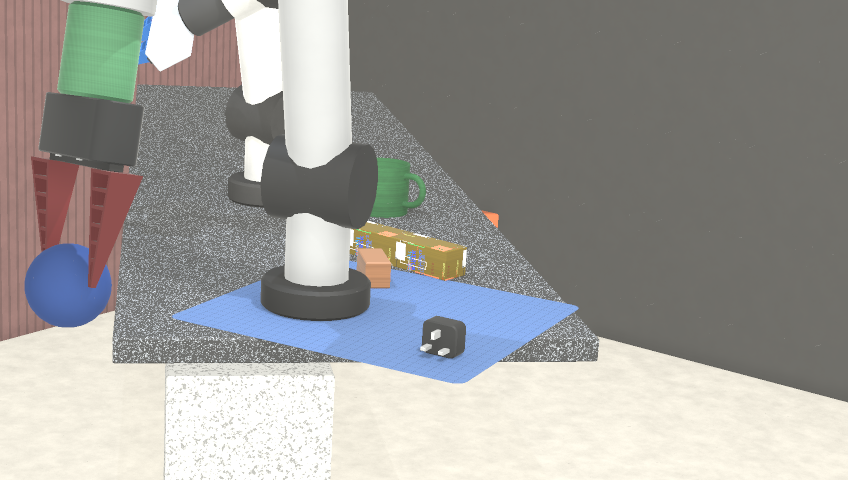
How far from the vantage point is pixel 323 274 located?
1653 mm

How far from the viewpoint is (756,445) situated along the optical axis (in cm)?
384.6

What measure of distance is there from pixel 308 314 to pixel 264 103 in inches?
23.50

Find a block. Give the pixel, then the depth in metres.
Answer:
[374,267], 1.777 metres

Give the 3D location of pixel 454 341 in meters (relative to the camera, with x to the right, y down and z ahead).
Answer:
(0.033, 0.109, 1.532)

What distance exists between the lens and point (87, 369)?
4108mm

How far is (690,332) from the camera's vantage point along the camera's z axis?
4490 mm

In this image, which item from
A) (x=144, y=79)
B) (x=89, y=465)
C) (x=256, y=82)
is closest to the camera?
(x=256, y=82)

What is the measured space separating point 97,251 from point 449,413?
9.444ft

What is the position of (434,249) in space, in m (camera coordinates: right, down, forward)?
(0.014, 0.012, 1.838)

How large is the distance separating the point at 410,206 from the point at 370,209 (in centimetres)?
47.8

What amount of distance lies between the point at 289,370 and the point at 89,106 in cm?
197.8

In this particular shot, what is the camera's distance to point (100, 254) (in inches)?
44.21

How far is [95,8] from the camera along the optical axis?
1.119 meters

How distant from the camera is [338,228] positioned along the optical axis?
1648 mm

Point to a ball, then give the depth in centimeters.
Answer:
(65, 286), 112.6 centimeters

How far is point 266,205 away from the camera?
5.402 ft

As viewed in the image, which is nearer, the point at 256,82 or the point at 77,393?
the point at 256,82

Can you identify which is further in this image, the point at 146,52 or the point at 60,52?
the point at 60,52
